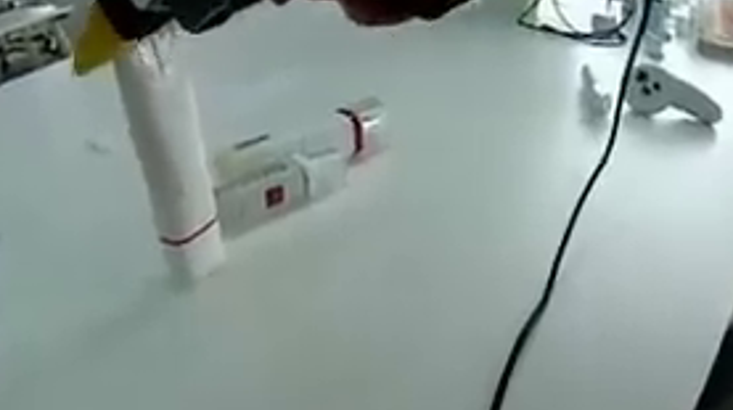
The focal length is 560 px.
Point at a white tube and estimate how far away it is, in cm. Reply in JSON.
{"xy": [154, 88], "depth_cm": 29.2}
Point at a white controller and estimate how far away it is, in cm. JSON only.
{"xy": [654, 88], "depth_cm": 52.4}
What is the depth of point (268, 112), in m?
0.610
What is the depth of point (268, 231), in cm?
40.6
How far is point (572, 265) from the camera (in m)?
0.339
